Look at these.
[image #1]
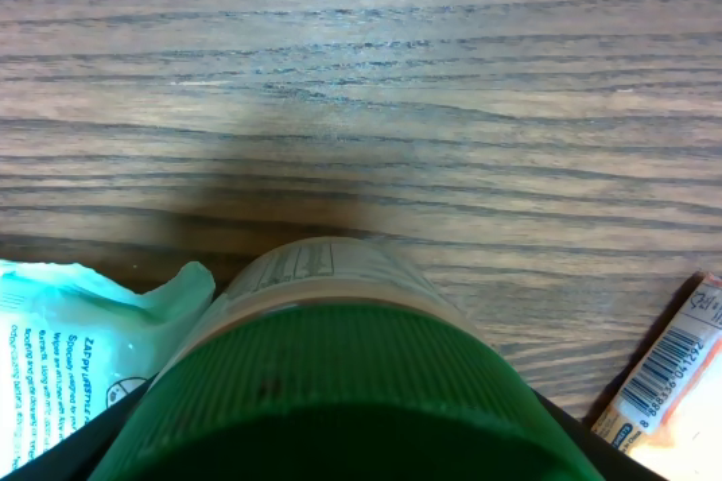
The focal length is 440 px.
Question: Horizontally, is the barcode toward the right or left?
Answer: right

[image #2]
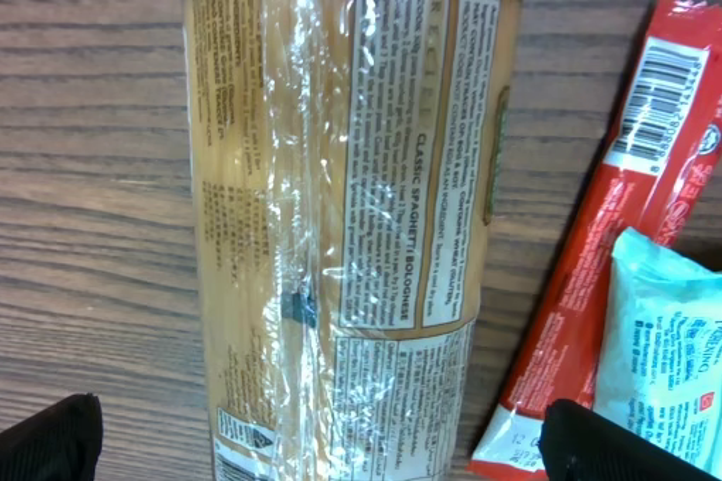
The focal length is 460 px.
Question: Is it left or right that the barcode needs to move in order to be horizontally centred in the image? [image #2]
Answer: left

